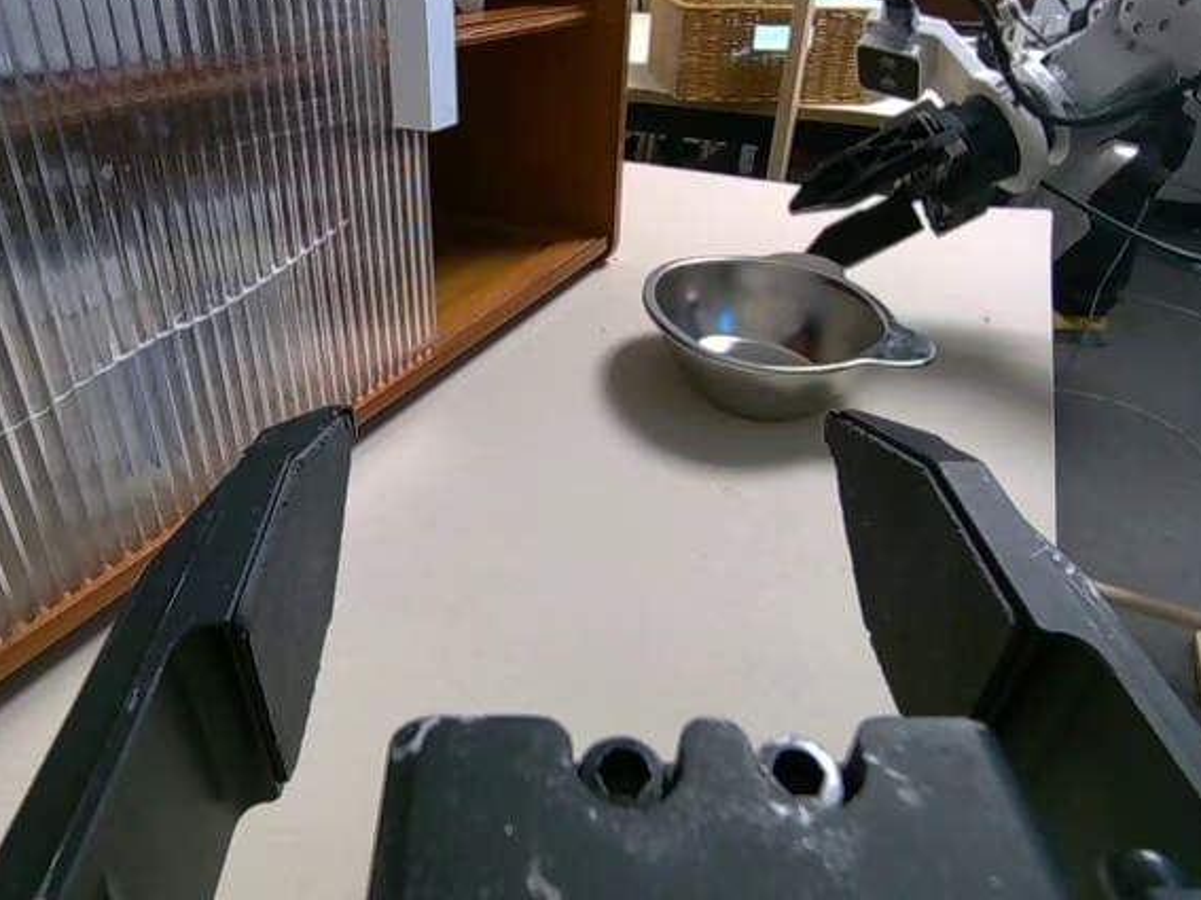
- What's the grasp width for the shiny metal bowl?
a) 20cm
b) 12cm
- b)
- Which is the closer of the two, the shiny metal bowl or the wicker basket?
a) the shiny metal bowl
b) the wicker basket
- a)
